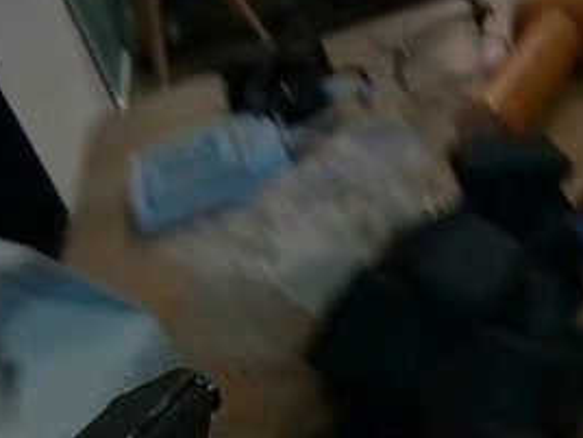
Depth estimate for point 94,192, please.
Around 51.7 cm.
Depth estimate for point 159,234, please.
Around 44.0 cm.
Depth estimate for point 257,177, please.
Around 43.5 cm.
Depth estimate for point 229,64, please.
Around 55.7 cm.
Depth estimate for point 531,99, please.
Around 43.1 cm.
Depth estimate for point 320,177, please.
Around 40.9 cm.
